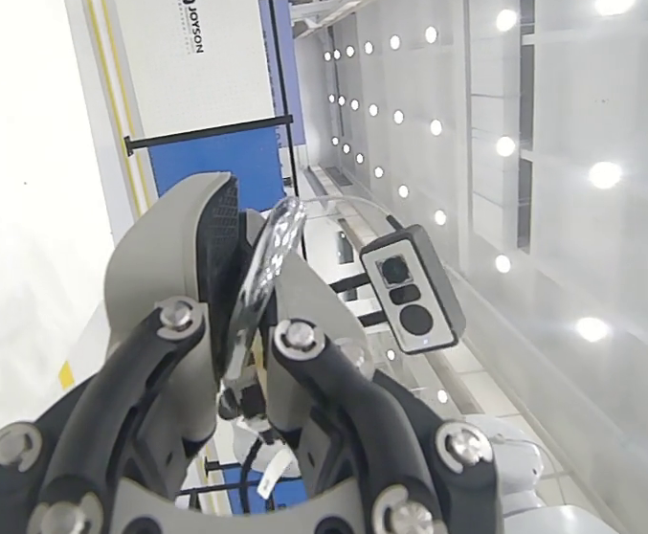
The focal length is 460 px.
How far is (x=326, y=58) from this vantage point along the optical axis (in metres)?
10.517

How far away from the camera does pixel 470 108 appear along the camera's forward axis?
968.0cm

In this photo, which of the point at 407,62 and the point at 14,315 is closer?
the point at 14,315

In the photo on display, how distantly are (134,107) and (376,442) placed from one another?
3372 mm

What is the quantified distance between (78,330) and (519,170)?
9.692m

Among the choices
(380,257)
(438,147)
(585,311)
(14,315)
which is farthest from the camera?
(438,147)

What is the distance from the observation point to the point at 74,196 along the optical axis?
0.561 m

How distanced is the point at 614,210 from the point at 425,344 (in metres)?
9.042

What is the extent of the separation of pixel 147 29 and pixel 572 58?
305.15 inches

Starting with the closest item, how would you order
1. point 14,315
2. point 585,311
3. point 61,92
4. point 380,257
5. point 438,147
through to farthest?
point 380,257 < point 14,315 < point 61,92 < point 585,311 < point 438,147

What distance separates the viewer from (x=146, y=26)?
9.082ft

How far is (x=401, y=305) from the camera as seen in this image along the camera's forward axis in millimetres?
271

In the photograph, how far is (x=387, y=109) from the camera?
11.254m

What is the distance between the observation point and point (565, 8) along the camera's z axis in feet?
25.965

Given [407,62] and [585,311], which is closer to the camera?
[585,311]

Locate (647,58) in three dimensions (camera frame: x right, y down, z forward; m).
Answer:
(4.803, -3.080, 7.065)

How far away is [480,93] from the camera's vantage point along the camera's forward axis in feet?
30.932

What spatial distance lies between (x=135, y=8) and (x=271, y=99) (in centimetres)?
109.0

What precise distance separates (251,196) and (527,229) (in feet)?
24.090

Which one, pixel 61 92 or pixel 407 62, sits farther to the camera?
pixel 407 62

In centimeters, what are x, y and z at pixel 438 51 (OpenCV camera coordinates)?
(245.8, -458.7, 978.8)

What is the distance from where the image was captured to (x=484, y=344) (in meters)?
10.085

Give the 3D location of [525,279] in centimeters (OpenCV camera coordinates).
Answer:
(378.6, 22.4, 932.5)
